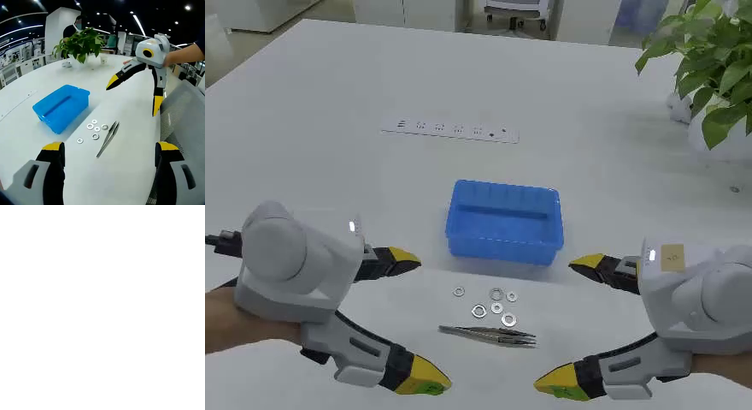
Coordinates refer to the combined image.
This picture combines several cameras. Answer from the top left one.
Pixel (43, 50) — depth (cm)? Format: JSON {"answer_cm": 263.2}
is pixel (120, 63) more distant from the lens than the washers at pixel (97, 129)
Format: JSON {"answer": true}
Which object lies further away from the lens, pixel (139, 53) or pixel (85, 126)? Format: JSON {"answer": "pixel (85, 126)"}
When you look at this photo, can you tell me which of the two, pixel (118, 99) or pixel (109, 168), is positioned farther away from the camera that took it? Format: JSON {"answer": "pixel (118, 99)"}
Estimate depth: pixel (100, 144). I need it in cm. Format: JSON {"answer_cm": 19.7}
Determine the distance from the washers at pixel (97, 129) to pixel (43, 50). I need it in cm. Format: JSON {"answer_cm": 407.2}
